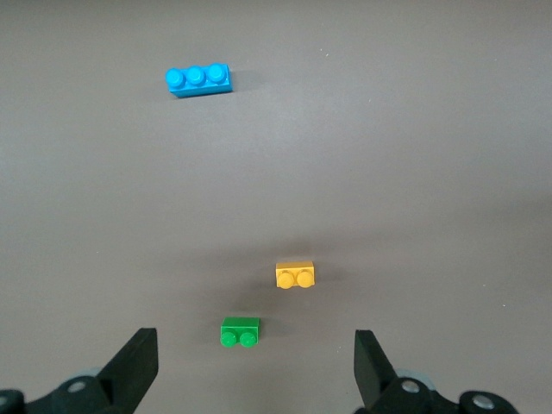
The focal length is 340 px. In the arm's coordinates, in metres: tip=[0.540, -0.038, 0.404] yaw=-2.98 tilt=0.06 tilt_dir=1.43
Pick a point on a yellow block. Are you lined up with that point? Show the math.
Yellow block: pixel (296, 273)
Going straight down, the gripper lands at: (277, 212)
Error right in the image ≈ 0.030 m
Error up in the image ≈ -0.099 m
Image right, in the arm's axes = (cos(yaw), sin(yaw)) = (cos(-2.98), sin(-2.98)) = (-0.987, -0.161)
Image up, in the arm's axes = (-sin(yaw), cos(yaw)) = (0.161, -0.987)
Move = error right × image right + error up × image up = 0.030 × (-0.987, -0.161) + (-0.099) × (0.161, -0.987) = (-0.046, 0.093) m
Target = tip + move = (0.540, -0.038) + (-0.046, 0.093) = (0.494, 0.055) m
Length of the move = √((-0.046)² + 0.093²) = 0.104 m
Lined up (within 0.02 m)? 0.104 ≥ 0.02, so no
